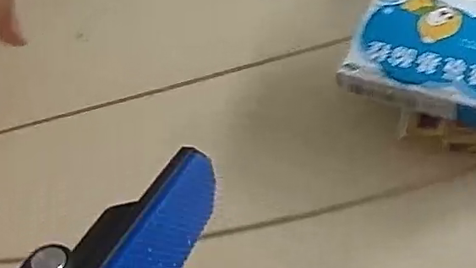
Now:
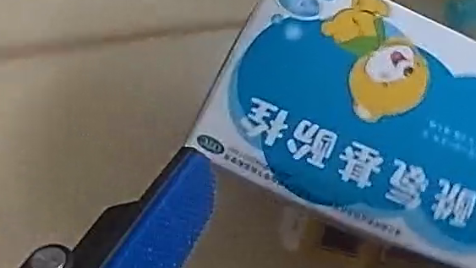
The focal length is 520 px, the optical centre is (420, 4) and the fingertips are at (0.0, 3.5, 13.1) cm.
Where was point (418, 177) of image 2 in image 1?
[459, 65]
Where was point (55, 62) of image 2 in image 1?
[254, 72]
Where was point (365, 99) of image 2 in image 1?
[427, 34]
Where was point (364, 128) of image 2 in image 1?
[428, 46]
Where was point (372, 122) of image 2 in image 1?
[432, 43]
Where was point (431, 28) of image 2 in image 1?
out of view
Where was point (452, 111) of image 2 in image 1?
[475, 33]
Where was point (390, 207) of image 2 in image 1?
[446, 81]
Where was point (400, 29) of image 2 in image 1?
[444, 1]
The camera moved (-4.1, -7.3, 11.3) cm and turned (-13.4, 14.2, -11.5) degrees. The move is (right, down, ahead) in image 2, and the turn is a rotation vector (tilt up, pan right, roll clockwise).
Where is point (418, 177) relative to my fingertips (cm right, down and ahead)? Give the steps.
In image 1: (459, 65)
Lens distortion: small
Without the rotation = (459, 65) rotated by (13.4, -14.2, 11.5) degrees = (329, -64)
Disparity in y = -64 - 177 = -241 px
Pixels from centre = -64 - 4 = -68 px
Depth = (focal length · move down - pixels from centre · move ahead) / disparity = (520 · (-7.3) - (-68) · 11.3) / (-241) = (-3796 - (-768.4)) / (-241) = -3027.6 / (-241) = 12.6 cm
Right of the camera ≈ -0.1 cm
Down from the camera ≈ 4.4 cm
From the fingertips = (right, down, depth) - fingertips = (-0.1, 4.4, 12.6) - (0.0, 3.5, 13.1) = (-0.1, 0.9, -0.5) cm
Between the fingers? yes
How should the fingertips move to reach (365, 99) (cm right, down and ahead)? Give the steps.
In image 1: (427, 34)
Lens distortion: small
Without the rotation = (427, 34) rotated by (13.4, -14.2, 11.5) degrees = (301, -102)
Disparity in y = -102 - 99 = -201 px
Pixels from centre = -102 - 4 = -106 px
Depth = (focal length · move down - pixels from centre · move ahead) / disparity = (520 · (-7.3) - (-106) · 11.3) / (-201) = (-3796 - (-1197.8)) / (-201) = -2598.2 / (-201) = 12.9 cm
Right of the camera = (x - centre x) · depth / focal length = (365 - 420) · 12.9 / 520 = -1.4 cm
Down from the camera = (y - centre y) · depth / focal length = (99 - 4) · 12.9 / 520 = 2.4 cm
From the fingertips = (right, down, depth) - fingertips = (-1.4, 2.4, 12.9) - (0.0, 3.5, 13.1) = (-1.4, -1.1, -0.2) cm
Between the fingers? maybe
